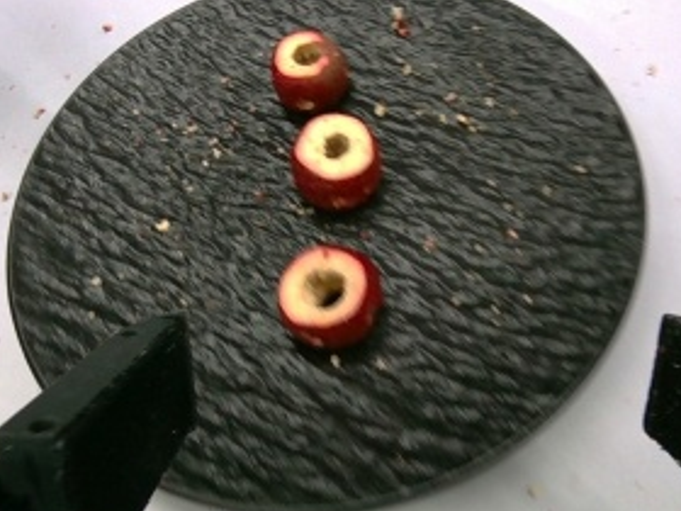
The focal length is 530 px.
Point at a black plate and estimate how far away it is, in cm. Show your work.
Pixel: (499, 232)
Endpoints: (10, 255), (638, 255)
Size in the image = 638 - 10 = 628 px
Actual size ~ 20.0 cm
Distance from the camera = focal length * actual size / size in the image = 530 * 20.0 / 628 = 16.9 cm
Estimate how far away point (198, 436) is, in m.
0.15
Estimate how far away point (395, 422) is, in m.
0.15
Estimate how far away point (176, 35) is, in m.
0.21
